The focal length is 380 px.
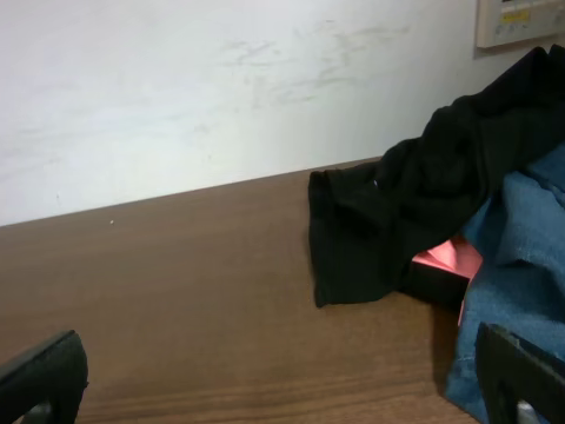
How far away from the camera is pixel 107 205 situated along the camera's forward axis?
62.6cm

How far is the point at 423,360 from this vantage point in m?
0.284

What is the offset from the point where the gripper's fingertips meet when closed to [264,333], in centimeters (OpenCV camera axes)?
(-1.2, 7.1, 23.6)

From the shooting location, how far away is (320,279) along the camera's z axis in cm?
37.3

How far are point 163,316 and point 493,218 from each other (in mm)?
303

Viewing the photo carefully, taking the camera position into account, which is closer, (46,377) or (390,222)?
(46,377)

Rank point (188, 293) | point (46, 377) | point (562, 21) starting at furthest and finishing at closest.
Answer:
point (562, 21) → point (188, 293) → point (46, 377)

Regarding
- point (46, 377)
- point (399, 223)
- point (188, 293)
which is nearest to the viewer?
point (46, 377)

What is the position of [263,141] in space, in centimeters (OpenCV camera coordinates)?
(-3.1, -11.0, 60.0)

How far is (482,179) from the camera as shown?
1.016 feet

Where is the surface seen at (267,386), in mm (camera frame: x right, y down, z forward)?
(-11, 130, 283)

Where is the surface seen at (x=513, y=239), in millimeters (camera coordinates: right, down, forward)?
(151, 18, 256)

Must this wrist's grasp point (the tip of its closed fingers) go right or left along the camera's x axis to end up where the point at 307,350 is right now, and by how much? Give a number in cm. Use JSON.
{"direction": "right", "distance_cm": 2.4}

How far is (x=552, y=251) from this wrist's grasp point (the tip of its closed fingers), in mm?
231

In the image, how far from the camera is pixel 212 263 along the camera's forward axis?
17.11 inches

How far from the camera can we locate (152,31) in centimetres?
51.0

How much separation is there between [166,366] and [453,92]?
0.548 metres

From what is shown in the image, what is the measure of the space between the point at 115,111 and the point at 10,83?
14.9 centimetres

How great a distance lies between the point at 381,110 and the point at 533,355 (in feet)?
1.831

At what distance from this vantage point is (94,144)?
578 mm

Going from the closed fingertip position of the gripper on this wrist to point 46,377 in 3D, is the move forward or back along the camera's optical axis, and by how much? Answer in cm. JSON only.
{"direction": "back", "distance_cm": 1.8}

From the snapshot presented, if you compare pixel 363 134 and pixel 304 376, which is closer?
pixel 304 376

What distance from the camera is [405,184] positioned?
0.363 meters

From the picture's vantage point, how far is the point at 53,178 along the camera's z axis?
23.51 inches

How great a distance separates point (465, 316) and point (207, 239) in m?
0.308

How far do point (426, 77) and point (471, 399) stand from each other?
0.469 m
